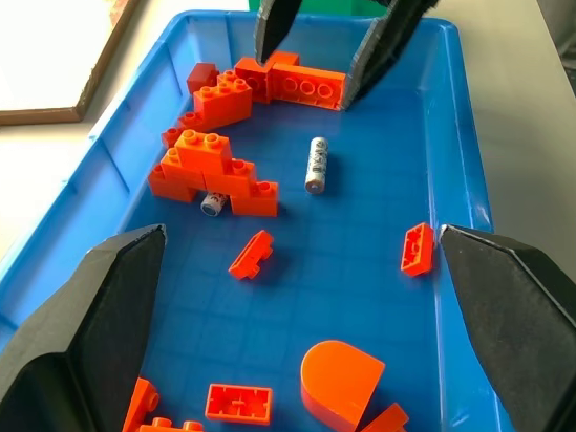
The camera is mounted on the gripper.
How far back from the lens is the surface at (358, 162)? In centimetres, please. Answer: About 30.6 centimetres.
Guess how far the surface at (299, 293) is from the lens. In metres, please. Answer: About 0.242 metres.
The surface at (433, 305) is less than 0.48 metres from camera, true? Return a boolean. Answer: True
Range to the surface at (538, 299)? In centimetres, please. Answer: About 7.0 centimetres.
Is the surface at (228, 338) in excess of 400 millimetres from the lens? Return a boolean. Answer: False
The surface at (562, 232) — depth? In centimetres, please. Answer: About 27.2 centimetres.
